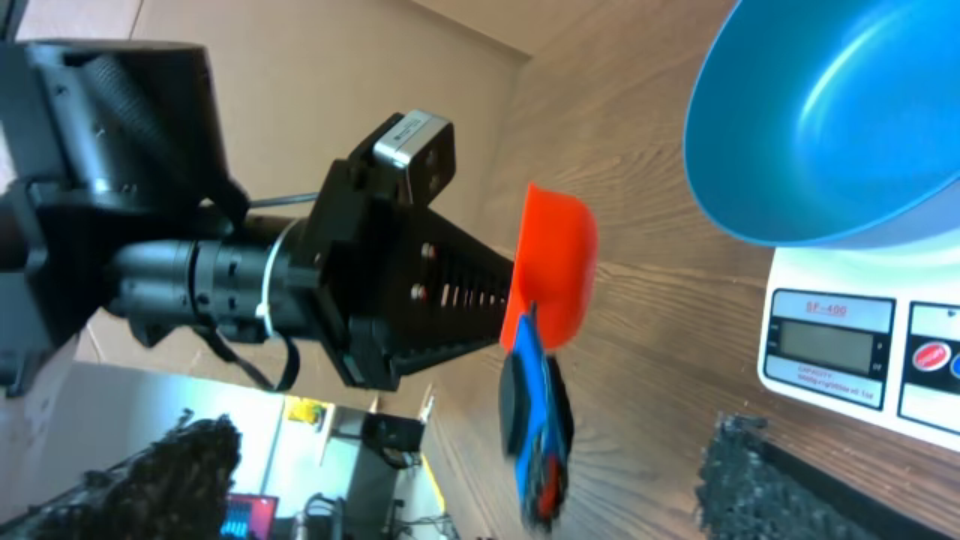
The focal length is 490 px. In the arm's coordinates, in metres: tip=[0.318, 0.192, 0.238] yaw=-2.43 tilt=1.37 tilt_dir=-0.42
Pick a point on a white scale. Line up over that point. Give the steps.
White scale: at (861, 308)
Going straight down, the gripper lands at: (526, 454)
Gap right in the picture ≈ -0.018 m, ignoring height (the point only appears right of the landing spot because of the viewpoint)
Gap up in the picture ≈ 0.109 m
Picture right, in the arm's axes = (cos(yaw), sin(yaw)) = (cos(-2.43), sin(-2.43)) = (-0.757, -0.653)
Picture up, in the arm's axes = (-sin(yaw), cos(yaw)) = (0.653, -0.757)
Move = gap right · picture right + gap up · picture up = -0.018 · (-0.757, -0.653) + 0.109 · (0.653, -0.757) = (0.085, -0.071) m
Target = tip + move = (0.318, 0.192) + (0.085, -0.071) = (0.403, 0.121) m
Length of the move = √(0.085² + (-0.071)²) = 0.111 m
Lined up before the move (within 0.02 m)? 0.111 ≥ 0.02, so no
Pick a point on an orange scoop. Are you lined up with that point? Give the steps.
Orange scoop: at (555, 263)
Going straight down, the gripper lands at: (526, 454)
Gap right in the picture ≈ -0.022 m, ignoring height (the point only appears right of the landing spot because of the viewpoint)
Gap up in the picture ≈ 0.076 m
Picture right, in the arm's axes = (cos(yaw), sin(yaw)) = (cos(-2.43), sin(-2.43)) = (-0.757, -0.653)
Picture up, in the arm's axes = (-sin(yaw), cos(yaw)) = (0.653, -0.757)
Move = gap right · picture right + gap up · picture up = -0.022 · (-0.757, -0.653) + 0.076 · (0.653, -0.757) = (0.066, -0.043) m
Target = tip + move = (0.318, 0.192) + (0.066, -0.043) = (0.384, 0.149) m
Length of the move = √(0.066² + (-0.043)²) = 0.079 m
Lined up (within 0.02 m)? 0.079 ≥ 0.02, so no
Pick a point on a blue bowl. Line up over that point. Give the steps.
Blue bowl: at (821, 137)
Going straight down, the gripper lands at: (526, 454)
Gap right in the picture ≈ 0.016 m
Gap up in the picture ≈ 0.199 m
Picture right, in the arm's axes = (cos(yaw), sin(yaw)) = (cos(-2.43), sin(-2.43)) = (-0.757, -0.653)
Picture up, in the arm's axes = (-sin(yaw), cos(yaw)) = (0.653, -0.757)
Move = gap right · picture right + gap up · picture up = 0.016 · (-0.757, -0.653) + 0.199 · (0.653, -0.757) = (0.118, -0.161) m
Target = tip + move = (0.318, 0.192) + (0.118, -0.161) = (0.436, 0.031) m
Length of the move = √(0.118² + (-0.161)²) = 0.200 m
Lined up before the move (within 0.02 m)? 0.200 ≥ 0.02, so no
